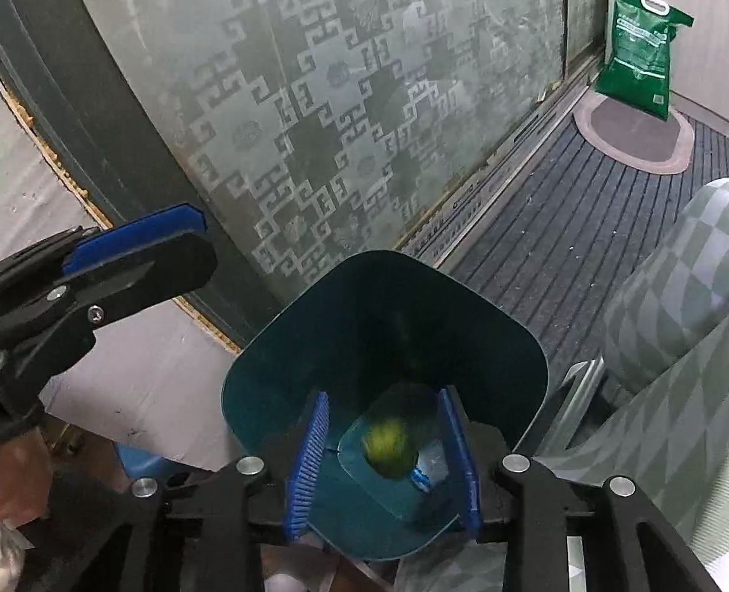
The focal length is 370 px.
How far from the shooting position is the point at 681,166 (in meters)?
0.658

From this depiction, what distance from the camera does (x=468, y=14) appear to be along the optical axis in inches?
14.55

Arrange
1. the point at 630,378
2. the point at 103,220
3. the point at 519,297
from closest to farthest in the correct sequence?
the point at 103,220
the point at 630,378
the point at 519,297

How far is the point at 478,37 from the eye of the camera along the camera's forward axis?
0.409 meters

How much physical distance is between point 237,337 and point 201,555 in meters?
0.305

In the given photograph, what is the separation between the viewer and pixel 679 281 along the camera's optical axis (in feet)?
0.491

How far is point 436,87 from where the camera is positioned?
0.410m

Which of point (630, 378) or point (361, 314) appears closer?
point (630, 378)

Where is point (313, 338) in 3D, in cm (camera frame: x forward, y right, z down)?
(37.0, -5.2, 4.3)

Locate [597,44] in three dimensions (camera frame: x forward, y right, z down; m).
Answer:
(0.904, 0.856, -0.958)

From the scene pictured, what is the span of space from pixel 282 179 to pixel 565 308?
1.652ft

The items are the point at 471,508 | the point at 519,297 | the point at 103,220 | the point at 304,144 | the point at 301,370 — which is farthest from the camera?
the point at 519,297

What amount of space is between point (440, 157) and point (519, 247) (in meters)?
0.260

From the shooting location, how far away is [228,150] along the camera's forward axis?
26.6cm

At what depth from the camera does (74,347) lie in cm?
7.5

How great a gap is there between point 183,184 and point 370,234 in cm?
26.7

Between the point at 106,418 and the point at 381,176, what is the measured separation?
1.284ft

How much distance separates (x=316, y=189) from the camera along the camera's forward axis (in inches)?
14.19

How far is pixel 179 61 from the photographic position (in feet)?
0.631

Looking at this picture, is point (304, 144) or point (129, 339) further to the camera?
point (304, 144)

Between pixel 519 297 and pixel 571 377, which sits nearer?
pixel 571 377

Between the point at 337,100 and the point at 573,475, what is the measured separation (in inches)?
14.61

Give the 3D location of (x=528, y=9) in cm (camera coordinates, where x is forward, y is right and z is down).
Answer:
(45.6, 28.9, -52.6)
